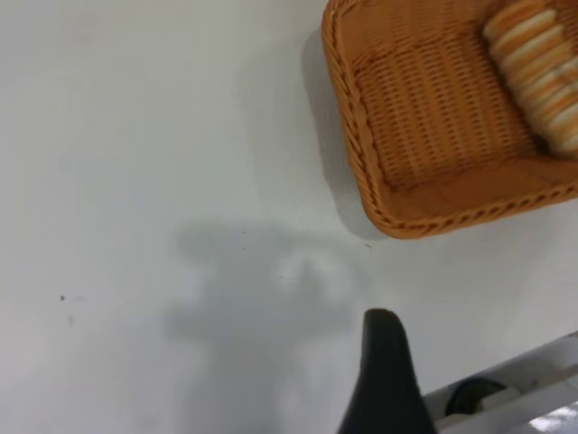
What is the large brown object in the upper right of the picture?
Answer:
A woven basket
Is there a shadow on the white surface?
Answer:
Yes, there is a shadow on the white surface.
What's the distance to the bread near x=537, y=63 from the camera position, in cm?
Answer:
46.0
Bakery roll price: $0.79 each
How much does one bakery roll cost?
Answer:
$0.79
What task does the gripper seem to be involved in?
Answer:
Picking or placing bread
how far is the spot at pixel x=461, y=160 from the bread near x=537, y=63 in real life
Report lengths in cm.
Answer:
9.9
